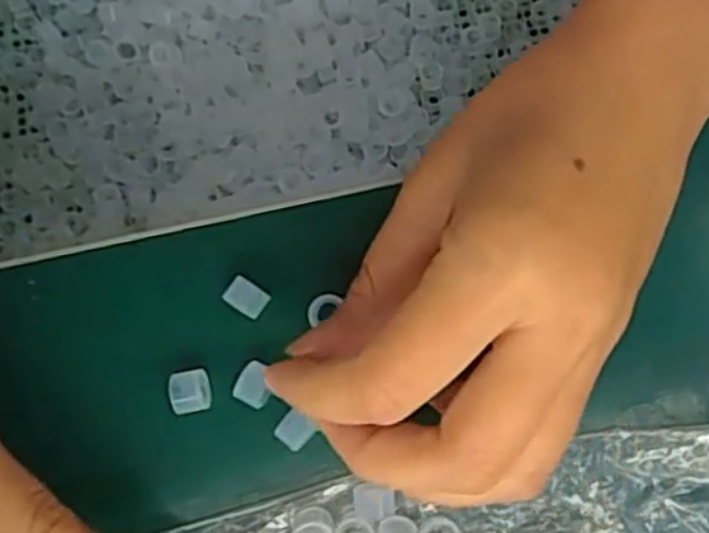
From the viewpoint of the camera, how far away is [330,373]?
0.187 metres

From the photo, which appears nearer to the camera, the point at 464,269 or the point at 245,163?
the point at 464,269

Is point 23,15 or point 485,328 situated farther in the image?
point 23,15

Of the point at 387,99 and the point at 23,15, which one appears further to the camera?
the point at 23,15

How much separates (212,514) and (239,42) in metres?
0.235

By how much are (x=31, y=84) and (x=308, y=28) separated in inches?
5.51

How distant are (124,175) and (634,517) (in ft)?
0.894

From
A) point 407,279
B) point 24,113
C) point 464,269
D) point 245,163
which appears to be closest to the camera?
point 464,269

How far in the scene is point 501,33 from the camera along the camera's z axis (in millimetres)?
394

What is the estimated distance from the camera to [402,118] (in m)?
0.369

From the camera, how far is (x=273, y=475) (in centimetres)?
24.3

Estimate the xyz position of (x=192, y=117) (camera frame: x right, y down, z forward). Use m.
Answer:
(-0.072, -0.069, 0.383)

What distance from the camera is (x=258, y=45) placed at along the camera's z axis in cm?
39.3

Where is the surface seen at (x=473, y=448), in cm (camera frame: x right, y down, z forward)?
(2.8, 4.2, 18.4)

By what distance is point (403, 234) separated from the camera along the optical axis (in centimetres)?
21.3

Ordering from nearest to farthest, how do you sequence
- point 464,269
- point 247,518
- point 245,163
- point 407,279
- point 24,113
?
point 464,269 < point 407,279 < point 247,518 < point 245,163 < point 24,113

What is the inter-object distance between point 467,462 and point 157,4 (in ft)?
0.981

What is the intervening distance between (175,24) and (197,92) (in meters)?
0.037

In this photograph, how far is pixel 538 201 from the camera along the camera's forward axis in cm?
17.8

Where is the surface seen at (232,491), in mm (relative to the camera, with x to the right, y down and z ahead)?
(-34, 66, 245)

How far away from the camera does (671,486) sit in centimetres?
22.7

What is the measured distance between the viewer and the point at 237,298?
245 millimetres

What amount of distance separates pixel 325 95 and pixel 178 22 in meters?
0.082
